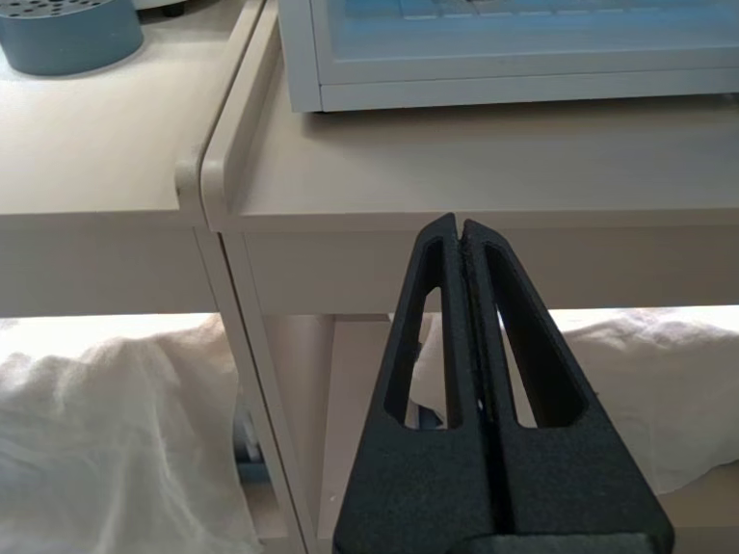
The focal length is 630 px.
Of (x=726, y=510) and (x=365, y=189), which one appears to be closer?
(x=365, y=189)

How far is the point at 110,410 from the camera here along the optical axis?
2.369ft

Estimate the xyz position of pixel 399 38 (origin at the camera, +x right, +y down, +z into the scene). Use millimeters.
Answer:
(22, -175, 460)

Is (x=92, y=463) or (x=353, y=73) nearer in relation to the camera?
(x=353, y=73)

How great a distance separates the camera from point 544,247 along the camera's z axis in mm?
418

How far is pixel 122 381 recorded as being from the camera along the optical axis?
27.90 inches

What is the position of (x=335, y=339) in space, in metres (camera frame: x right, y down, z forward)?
(-0.050, 0.093, 0.959)

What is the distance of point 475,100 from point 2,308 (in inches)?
14.77

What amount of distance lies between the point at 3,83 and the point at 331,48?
30.7 centimetres

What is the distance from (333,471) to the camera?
2.673 feet

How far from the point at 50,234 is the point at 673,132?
1.440ft

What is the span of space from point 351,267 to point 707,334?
43.0cm

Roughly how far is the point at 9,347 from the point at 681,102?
0.736 meters

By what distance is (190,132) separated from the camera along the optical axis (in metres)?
0.422

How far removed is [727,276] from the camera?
436 mm

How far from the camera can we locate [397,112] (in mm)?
486

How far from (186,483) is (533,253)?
0.509m

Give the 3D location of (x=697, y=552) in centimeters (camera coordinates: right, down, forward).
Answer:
(41.2, 34.6, 77.8)

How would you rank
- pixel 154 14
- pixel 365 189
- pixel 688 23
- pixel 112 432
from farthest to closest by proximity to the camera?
pixel 112 432
pixel 154 14
pixel 688 23
pixel 365 189

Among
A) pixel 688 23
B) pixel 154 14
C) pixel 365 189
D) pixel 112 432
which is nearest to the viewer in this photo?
pixel 365 189

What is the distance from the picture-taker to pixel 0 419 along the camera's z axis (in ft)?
2.419

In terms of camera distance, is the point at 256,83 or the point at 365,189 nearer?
the point at 365,189

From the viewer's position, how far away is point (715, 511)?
29.53 inches
